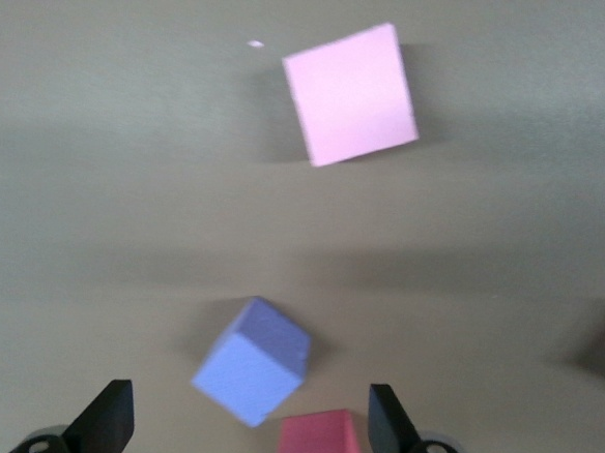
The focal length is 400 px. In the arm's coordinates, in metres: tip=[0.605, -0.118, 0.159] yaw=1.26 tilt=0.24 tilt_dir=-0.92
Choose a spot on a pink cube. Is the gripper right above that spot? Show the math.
Pink cube: pixel (351, 95)
Spot straight below the gripper: (292, 273)
Offset right in the image ≈ 0.040 m
Offset up in the image ≈ 0.126 m
Image right, in the arm's axes = (cos(yaw), sin(yaw)) = (cos(1.26), sin(1.26)) = (0.306, 0.952)
Image up, in the arm's axes = (-sin(yaw), cos(yaw)) = (-0.952, 0.306)
Move = offset right * image right + offset up * image up = 0.040 * (0.306, 0.952) + 0.126 * (-0.952, 0.306) = (-0.108, 0.077) m
New position = tip + move = (0.605, -0.118) + (-0.108, 0.077) = (0.497, -0.041) m
Length of the move = sqrt((-0.108)^2 + 0.077^2) = 0.133 m
Lined up (within 0.02 m)? 0.133 >= 0.02, so no
